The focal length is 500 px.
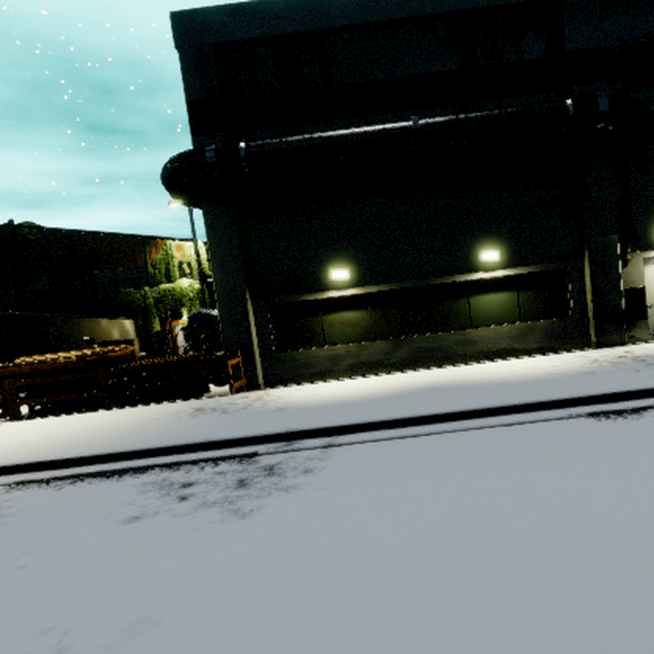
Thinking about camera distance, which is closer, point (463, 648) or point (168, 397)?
point (463, 648)

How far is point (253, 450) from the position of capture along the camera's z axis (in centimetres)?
873

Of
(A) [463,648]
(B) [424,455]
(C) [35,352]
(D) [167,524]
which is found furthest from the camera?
(C) [35,352]

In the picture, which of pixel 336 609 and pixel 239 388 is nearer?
pixel 336 609

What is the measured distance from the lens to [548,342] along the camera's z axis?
47.1 ft

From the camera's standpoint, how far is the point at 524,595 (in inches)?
140

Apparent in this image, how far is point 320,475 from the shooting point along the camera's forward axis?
7.09 metres

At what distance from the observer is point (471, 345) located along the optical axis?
14.7 m

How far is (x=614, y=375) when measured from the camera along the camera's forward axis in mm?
9492

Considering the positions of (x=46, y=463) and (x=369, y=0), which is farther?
(x=369, y=0)

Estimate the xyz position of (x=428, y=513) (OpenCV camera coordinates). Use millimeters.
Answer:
(1109, 2016, 5241)

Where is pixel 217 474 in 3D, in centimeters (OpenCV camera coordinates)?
(-165, 230, 798)

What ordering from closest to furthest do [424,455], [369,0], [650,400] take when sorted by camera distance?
[424,455]
[650,400]
[369,0]

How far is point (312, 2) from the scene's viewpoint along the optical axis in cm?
1460

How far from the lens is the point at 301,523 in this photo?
18.4ft

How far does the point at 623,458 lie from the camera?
581 cm

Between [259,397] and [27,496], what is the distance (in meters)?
5.72

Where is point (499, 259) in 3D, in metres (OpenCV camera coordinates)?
(5.17, -1.99, 14.46)

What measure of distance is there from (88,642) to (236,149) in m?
12.3

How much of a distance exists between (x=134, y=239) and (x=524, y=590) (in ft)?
113

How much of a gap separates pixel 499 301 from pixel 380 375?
4.23 meters

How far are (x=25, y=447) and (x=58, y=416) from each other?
416cm

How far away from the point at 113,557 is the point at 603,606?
15.7 feet
